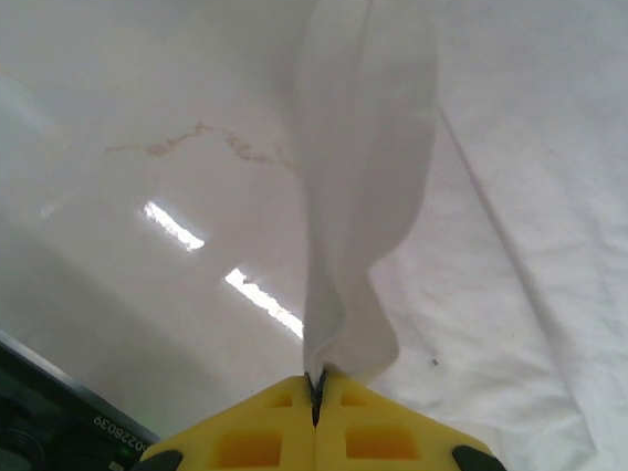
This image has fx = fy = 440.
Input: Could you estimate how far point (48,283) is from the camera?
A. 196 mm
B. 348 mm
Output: A.
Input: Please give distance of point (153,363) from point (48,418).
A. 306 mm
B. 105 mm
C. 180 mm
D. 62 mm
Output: D.
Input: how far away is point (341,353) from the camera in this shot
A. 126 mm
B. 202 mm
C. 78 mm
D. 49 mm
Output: B.
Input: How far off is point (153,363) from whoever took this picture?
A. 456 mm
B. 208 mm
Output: B.
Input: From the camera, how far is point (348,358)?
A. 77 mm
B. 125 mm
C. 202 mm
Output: C.
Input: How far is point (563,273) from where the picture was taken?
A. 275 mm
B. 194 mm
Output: B.
